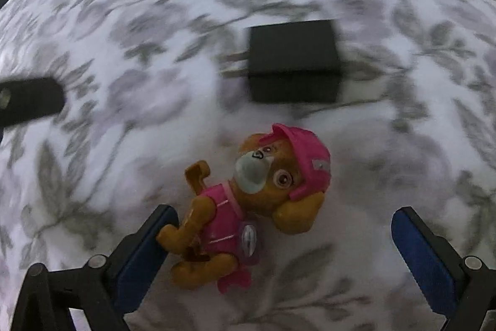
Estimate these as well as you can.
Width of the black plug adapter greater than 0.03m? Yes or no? Yes.
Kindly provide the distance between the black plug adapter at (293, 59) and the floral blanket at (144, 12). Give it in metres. My estimate is 0.15m.
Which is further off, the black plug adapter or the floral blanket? Probably the floral blanket.
